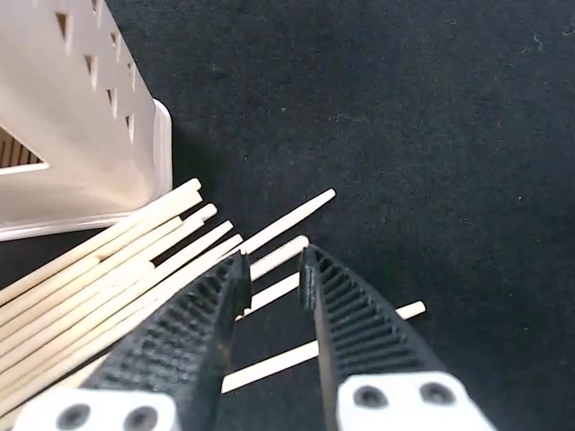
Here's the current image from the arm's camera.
real distance the surface at (399,118) to the surface at (498,394)	13.0 cm
real distance the surface at (535,72) to the surface at (409,82)	6.5 cm
real distance the surface at (234,182) to the surface at (343,339)	11.7 cm
nearest pick (the surface at (409,82), the surface at (54,186))	The surface at (54,186)
closer: the surface at (498,394) or the surface at (234,182)	The surface at (498,394)
sensor-to-surface at (343,339) distance	9.8 cm
